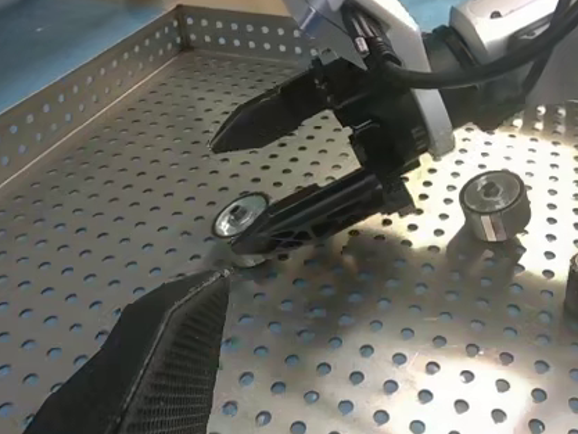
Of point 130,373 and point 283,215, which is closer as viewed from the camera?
point 130,373

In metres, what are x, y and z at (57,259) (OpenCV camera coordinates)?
(-0.123, 0.023, 0.305)

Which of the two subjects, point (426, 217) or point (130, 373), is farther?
point (426, 217)

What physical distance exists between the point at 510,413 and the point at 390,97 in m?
0.139

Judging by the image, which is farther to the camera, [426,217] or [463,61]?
[426,217]

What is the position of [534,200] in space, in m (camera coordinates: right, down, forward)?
(0.143, -0.010, 0.306)

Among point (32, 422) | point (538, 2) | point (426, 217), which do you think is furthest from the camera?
point (426, 217)

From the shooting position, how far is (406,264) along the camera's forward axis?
27.5 cm

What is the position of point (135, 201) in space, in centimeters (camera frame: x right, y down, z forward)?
(-9.2, -0.9, 34.1)

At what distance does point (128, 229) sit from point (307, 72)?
0.134 meters

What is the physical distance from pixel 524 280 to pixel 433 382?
79 millimetres

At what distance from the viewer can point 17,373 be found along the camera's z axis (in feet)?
0.810

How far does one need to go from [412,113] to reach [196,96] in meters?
0.252

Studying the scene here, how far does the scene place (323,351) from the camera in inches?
9.32

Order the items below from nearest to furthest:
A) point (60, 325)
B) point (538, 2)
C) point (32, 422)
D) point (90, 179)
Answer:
point (32, 422)
point (538, 2)
point (60, 325)
point (90, 179)

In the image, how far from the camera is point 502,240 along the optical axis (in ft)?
0.903

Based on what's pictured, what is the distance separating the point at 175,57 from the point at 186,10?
0.042 metres

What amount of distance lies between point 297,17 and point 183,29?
0.321 m

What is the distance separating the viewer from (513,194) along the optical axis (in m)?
0.269

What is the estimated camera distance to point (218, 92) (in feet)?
1.473

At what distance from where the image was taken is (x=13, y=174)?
1.226 ft

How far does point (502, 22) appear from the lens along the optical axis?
23.8cm

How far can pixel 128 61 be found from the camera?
1.502 feet
